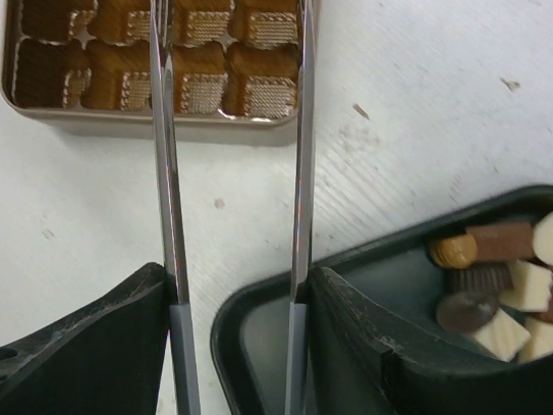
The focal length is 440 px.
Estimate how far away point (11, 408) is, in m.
0.051
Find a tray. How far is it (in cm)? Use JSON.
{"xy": [226, 334], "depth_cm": 28.2}
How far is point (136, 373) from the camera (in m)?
0.102
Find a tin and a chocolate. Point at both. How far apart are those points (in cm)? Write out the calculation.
Tin: pixel (122, 123), depth ~ 25.9 cm
Chocolate: pixel (519, 283), depth ~ 25.2 cm
Difference in the image plane ~ 24.8 cm
Depth difference = 25.9 - 25.2 = 0.7 cm
Total distance = sqrt(difference in the image plane**2 + depth difference**2) = sqrt(24.8**2 + 0.7**2) = 24.8 cm
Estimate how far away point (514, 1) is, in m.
0.273
